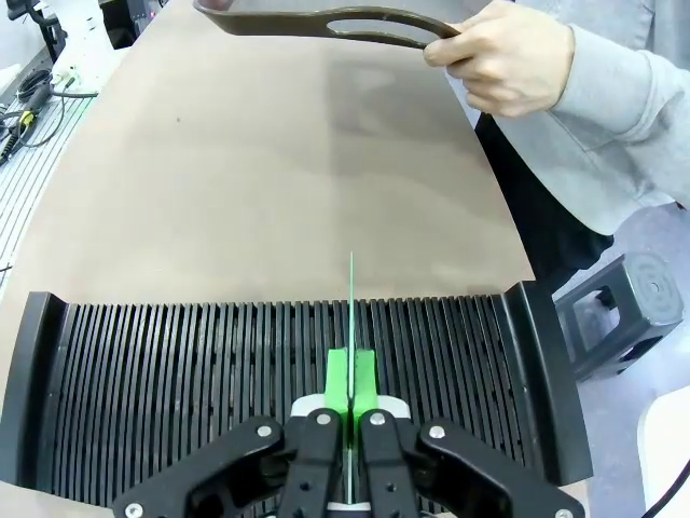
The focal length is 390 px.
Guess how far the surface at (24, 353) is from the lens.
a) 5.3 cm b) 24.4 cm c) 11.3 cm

b

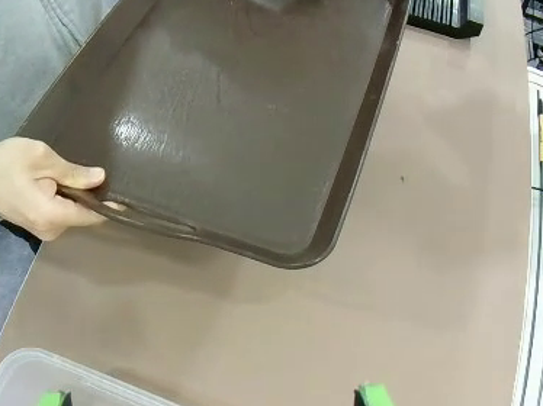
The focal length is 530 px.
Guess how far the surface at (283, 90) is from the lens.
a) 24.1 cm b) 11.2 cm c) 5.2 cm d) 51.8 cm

d

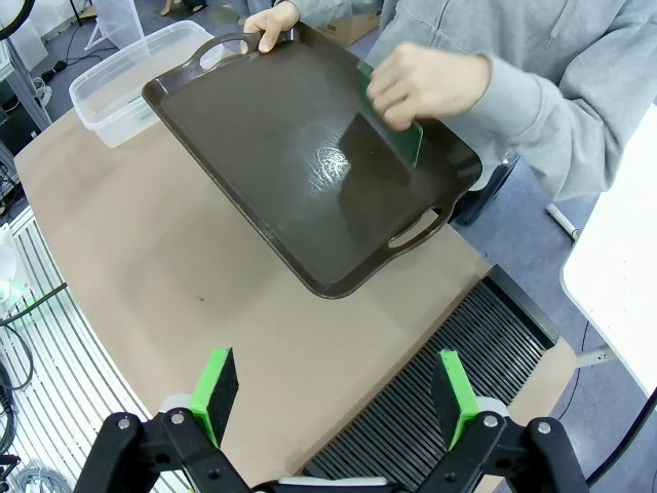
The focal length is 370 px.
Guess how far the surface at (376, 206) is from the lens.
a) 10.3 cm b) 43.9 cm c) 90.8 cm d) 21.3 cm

b

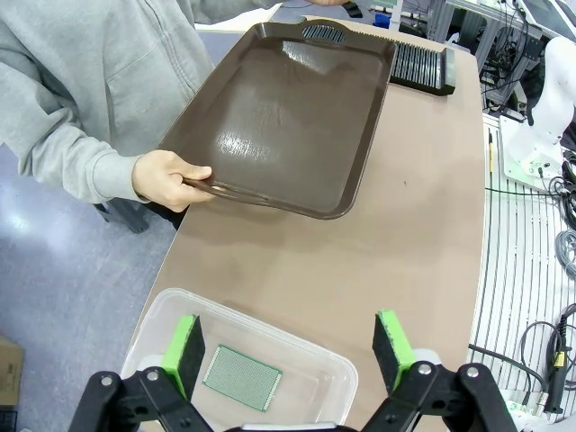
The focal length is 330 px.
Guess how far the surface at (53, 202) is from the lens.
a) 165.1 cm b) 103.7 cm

a

